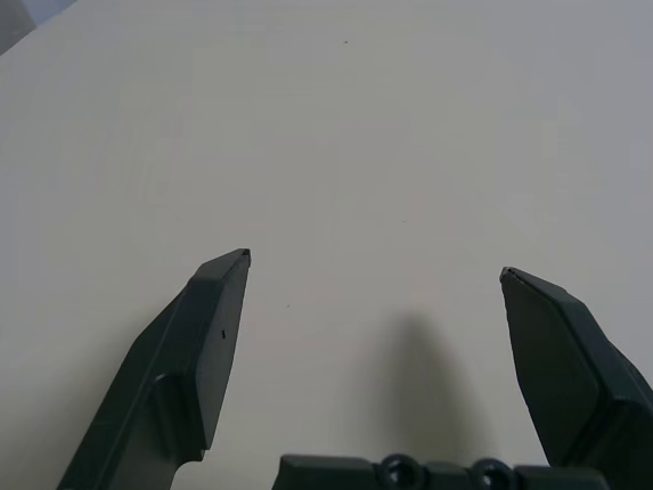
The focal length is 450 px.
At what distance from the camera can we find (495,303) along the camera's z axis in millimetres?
165

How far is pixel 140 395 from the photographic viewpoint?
73 millimetres

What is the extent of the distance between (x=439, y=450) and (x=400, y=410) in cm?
1.6

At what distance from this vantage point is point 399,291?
170mm

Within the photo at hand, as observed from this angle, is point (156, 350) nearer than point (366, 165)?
Yes

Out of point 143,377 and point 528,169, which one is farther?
point 528,169

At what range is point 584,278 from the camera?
16.8 centimetres

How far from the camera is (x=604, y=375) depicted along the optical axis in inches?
3.09

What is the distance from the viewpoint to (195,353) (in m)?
0.08

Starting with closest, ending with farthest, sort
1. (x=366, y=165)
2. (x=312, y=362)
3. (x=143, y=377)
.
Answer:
(x=143, y=377)
(x=312, y=362)
(x=366, y=165)

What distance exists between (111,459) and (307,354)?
0.10 meters

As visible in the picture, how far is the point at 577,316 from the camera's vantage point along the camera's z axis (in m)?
0.09

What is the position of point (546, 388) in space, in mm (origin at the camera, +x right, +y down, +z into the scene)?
(48, 31, 96)

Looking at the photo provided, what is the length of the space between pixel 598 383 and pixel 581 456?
1.7cm

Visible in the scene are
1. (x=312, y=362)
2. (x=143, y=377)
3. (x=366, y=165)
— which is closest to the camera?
(x=143, y=377)

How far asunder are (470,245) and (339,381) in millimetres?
77

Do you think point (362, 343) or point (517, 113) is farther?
point (517, 113)

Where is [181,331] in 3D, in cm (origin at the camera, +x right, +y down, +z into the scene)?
(-2.8, 1.6, 8.6)

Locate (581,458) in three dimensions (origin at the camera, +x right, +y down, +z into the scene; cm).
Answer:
(4.9, 4.1, 8.4)

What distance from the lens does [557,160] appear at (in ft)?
0.68

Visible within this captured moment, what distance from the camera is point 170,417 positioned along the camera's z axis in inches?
3.20

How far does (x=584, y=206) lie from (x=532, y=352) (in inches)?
4.51
